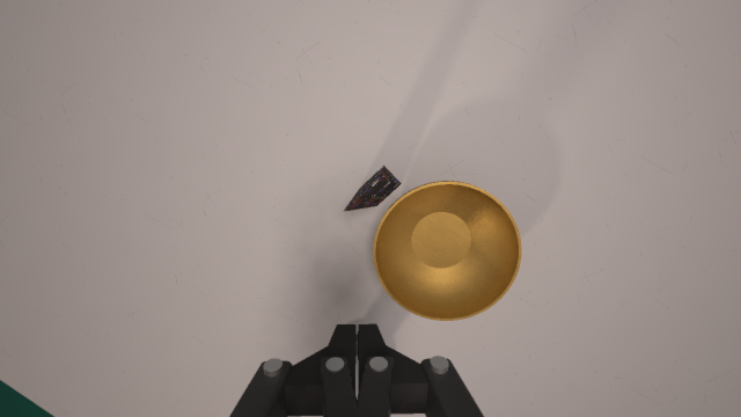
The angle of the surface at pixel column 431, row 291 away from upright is 51°.
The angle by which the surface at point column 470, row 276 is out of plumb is 57°.
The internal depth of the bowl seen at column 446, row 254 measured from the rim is 0.053 m.
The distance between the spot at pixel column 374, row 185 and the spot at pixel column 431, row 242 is 0.168 m.
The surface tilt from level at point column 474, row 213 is 30°.
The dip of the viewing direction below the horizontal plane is 77°.
